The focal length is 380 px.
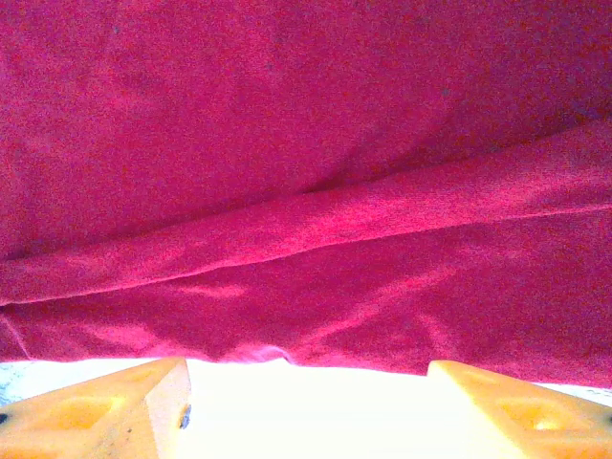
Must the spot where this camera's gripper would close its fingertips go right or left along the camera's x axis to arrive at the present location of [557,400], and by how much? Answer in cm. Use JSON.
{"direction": "right", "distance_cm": 4.6}

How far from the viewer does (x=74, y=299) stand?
9.92 inches

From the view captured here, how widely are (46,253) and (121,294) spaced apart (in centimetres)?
6.4

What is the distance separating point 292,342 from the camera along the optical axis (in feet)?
0.644

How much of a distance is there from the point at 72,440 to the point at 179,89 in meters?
0.171

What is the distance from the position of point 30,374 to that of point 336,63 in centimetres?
34.2

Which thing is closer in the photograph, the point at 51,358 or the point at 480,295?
the point at 480,295

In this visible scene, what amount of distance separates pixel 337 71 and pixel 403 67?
0.028 metres

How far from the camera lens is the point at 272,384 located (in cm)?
22.8

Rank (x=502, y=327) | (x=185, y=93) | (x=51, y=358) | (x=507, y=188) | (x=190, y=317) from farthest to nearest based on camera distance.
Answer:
(x=51, y=358)
(x=190, y=317)
(x=185, y=93)
(x=502, y=327)
(x=507, y=188)

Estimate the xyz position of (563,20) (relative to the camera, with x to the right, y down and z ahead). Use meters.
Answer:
(0.092, -0.076, 0.134)

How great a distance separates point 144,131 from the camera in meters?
0.203

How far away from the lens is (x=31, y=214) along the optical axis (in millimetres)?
251

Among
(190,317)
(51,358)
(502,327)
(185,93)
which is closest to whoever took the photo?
(502,327)

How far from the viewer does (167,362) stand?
85 mm

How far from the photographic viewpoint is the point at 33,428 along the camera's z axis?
2.37 inches

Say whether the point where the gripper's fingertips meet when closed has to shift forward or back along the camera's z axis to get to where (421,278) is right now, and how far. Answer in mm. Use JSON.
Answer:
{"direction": "forward", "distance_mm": 81}

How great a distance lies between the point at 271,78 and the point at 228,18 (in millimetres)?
34

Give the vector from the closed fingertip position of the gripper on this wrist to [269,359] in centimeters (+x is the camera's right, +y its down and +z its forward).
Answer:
(-2.1, 3.4, 11.5)

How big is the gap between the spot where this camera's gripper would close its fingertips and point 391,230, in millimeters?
89

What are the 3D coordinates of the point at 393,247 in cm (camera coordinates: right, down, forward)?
(4.1, 0.7, 17.6)

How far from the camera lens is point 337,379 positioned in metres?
0.211

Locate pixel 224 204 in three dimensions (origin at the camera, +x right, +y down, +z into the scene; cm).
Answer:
(-4.3, -1.5, 19.9)

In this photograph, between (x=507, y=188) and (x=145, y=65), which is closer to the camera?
(x=507, y=188)

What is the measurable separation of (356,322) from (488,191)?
8.7 centimetres

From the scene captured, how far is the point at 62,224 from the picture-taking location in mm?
244

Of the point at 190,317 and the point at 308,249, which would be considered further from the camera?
the point at 190,317
